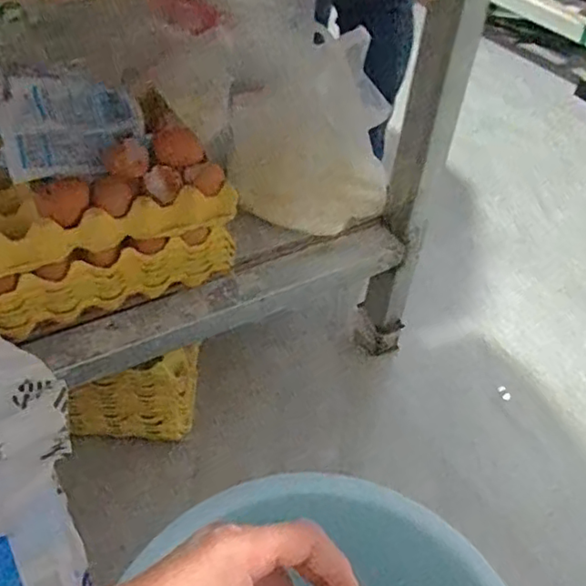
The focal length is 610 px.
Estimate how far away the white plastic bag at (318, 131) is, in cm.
77.9
